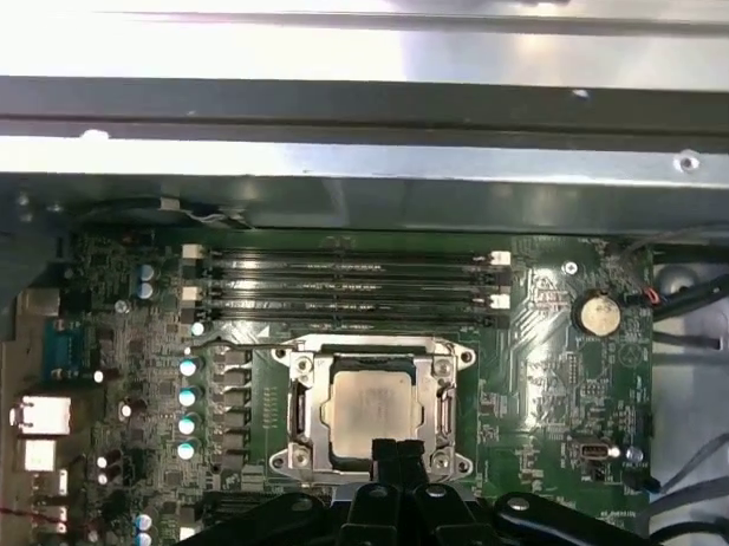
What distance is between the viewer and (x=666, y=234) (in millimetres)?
206

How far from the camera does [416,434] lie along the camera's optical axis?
9.00 inches

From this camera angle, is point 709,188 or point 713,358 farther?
point 713,358

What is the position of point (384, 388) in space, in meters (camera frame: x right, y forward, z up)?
(0.010, 0.229, -0.056)

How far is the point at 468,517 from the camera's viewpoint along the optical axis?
0.331 feet

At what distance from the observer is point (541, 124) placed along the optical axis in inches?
3.55

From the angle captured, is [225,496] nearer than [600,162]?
No

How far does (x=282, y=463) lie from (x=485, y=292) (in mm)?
133

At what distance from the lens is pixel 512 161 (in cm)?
9.1

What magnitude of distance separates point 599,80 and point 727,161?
1.15 inches

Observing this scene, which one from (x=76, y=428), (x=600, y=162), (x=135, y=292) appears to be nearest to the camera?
(x=600, y=162)

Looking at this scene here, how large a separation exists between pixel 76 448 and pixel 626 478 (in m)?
0.273

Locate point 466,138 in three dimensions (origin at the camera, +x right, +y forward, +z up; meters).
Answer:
(0.020, 0.091, 0.026)

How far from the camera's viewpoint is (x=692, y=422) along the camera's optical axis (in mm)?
249

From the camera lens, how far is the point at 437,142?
9.1cm

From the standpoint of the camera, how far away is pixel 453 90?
0.091 m

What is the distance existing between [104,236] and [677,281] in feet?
1.001
